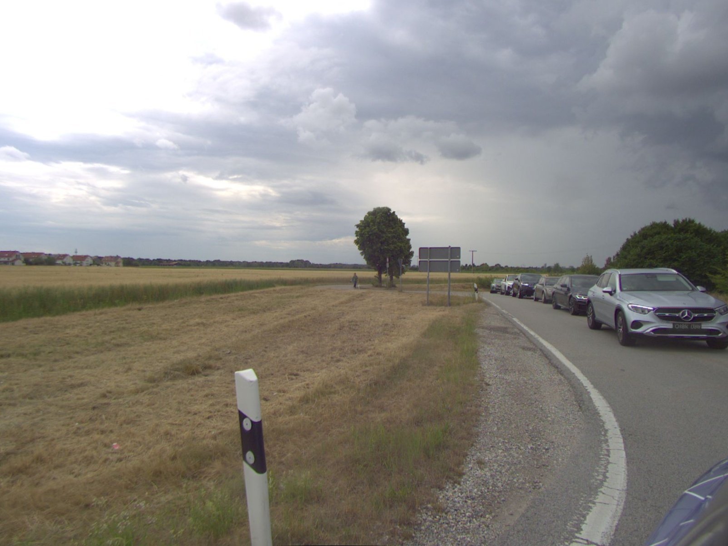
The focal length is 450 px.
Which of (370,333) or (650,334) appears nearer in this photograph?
(650,334)

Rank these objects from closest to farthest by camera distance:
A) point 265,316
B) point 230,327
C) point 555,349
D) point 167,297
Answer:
point 555,349 → point 230,327 → point 265,316 → point 167,297

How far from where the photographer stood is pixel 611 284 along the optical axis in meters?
11.1

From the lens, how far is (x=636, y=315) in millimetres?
9605

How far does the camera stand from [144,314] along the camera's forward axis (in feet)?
49.1

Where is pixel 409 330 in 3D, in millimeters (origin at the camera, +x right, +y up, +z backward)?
(1220, -1491, -12321)

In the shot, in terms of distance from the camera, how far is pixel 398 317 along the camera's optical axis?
16009 millimetres

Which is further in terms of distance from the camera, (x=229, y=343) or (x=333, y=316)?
(x=333, y=316)

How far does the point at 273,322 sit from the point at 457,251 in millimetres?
12200

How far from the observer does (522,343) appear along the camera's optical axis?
10.2m

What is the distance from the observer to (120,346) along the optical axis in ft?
30.5

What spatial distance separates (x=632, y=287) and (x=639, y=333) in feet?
6.32

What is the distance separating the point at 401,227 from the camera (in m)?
54.3

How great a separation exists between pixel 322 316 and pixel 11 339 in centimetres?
893

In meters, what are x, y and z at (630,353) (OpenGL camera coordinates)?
(5.02, -1.46, -8.89)

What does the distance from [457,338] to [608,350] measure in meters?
2.99

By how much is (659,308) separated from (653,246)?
142ft

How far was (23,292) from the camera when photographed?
15.2 metres

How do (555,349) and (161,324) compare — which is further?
(161,324)

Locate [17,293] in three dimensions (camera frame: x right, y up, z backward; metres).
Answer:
(-11.31, -0.65, -14.04)

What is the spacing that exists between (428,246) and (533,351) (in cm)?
1430

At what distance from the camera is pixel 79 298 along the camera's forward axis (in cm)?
1739

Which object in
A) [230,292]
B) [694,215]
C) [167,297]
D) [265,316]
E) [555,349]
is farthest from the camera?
[694,215]
